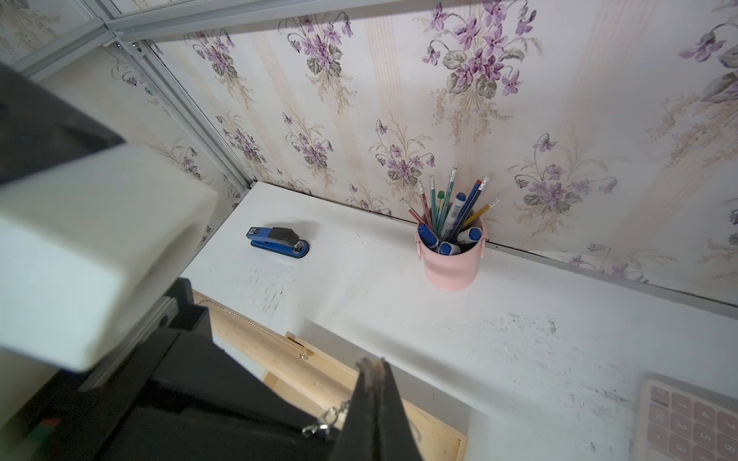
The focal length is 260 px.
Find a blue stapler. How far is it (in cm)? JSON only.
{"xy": [280, 241], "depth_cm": 54.2}
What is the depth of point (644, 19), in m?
0.216
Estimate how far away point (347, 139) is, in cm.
48.2
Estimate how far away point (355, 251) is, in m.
0.542
